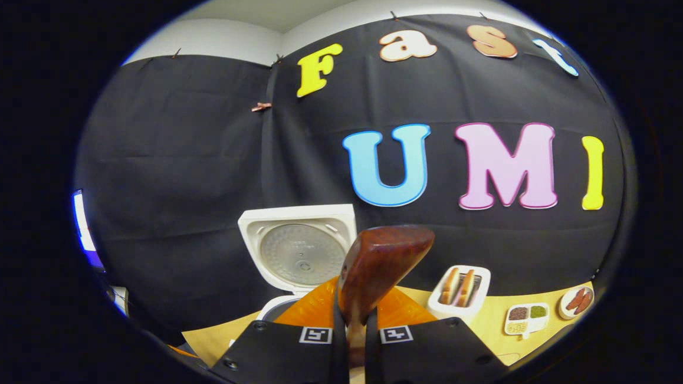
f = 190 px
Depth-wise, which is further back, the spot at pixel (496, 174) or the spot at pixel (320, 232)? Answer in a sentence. The spot at pixel (496, 174) is more distant.
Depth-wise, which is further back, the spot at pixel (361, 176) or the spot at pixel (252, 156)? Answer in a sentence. The spot at pixel (252, 156) is more distant.
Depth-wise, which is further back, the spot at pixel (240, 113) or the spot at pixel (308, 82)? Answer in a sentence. The spot at pixel (240, 113) is more distant.
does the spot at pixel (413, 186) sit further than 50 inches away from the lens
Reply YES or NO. NO
